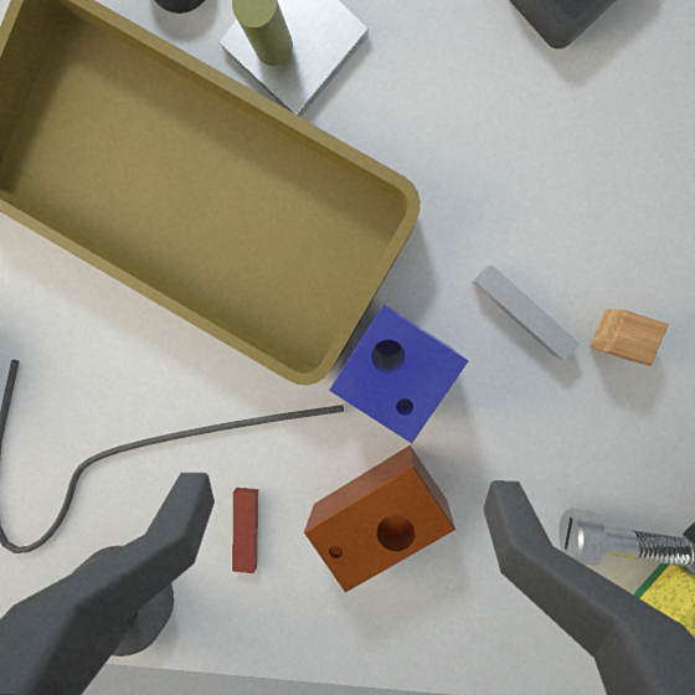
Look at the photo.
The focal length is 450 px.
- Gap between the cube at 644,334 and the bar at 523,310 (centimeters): 1.3 centimeters
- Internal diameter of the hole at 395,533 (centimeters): 2.7 centimeters
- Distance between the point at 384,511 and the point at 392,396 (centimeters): 9.5 centimeters
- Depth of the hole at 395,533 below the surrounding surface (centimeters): 2.1 centimeters
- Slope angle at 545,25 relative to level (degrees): 90°
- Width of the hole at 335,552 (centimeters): 1.0 centimeters
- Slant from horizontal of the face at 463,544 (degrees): 0°
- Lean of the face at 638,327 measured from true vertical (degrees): 90°
